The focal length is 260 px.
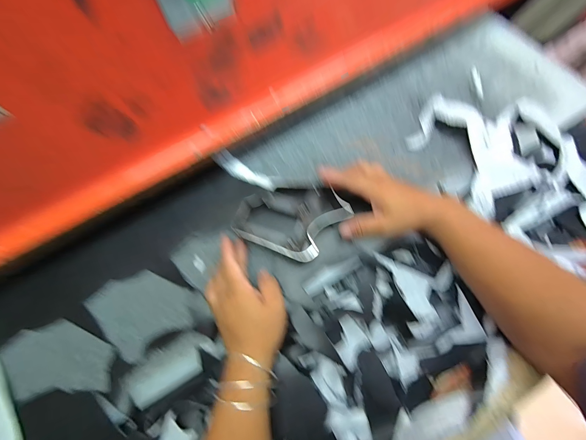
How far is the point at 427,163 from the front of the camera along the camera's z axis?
0.41 meters

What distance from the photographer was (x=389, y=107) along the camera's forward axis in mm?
445

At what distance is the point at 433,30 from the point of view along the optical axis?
420mm

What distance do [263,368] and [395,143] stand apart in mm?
376

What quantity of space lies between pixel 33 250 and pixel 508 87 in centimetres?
76.8

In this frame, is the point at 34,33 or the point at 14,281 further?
the point at 14,281

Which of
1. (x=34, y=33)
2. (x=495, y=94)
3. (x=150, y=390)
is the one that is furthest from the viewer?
(x=495, y=94)

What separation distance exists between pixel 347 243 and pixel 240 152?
21.9 centimetres

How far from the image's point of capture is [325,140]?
1.398 feet

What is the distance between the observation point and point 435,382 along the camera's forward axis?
321 millimetres

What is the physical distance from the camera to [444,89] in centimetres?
46.1

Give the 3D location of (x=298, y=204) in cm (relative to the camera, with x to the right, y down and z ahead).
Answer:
(0.8, -2.3, 36.5)

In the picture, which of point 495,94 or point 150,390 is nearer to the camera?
point 150,390

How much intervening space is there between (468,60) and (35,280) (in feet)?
2.52

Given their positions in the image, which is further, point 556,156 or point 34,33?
point 556,156

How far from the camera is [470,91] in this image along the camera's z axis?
458 millimetres

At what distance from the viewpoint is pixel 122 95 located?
0.25 meters

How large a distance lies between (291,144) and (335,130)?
0.08 m

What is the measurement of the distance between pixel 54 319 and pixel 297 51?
1.531 feet

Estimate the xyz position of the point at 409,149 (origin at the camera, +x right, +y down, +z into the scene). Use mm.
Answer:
(189, -115, 419)

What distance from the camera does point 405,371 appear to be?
324mm

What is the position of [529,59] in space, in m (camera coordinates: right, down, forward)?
(0.433, -0.294, 0.472)

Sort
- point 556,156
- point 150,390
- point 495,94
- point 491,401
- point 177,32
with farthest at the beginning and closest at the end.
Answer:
point 495,94, point 556,156, point 150,390, point 491,401, point 177,32
